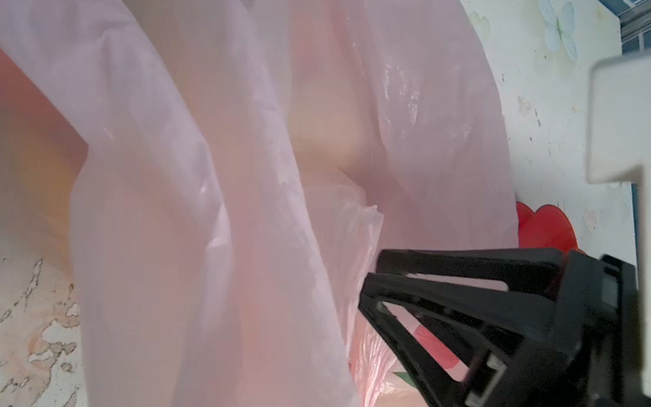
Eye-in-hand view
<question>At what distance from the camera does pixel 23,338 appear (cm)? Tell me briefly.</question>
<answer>Approximately 20.5 cm.</answer>
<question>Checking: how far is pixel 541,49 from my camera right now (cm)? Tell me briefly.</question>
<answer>Looks like 57.7 cm.</answer>
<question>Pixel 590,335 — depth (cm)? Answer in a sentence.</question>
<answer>Pixel 590,335 sits about 12.1 cm away.</answer>
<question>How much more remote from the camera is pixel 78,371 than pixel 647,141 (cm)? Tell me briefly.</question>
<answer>11.5 cm, approximately.</answer>
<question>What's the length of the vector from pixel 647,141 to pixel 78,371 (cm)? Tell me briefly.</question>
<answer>About 26.6 cm apart.</answer>
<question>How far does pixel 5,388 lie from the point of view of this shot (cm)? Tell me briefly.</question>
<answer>About 19.5 cm from the camera.</answer>
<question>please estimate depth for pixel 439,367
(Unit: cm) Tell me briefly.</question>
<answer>Estimated at 15.0 cm.</answer>
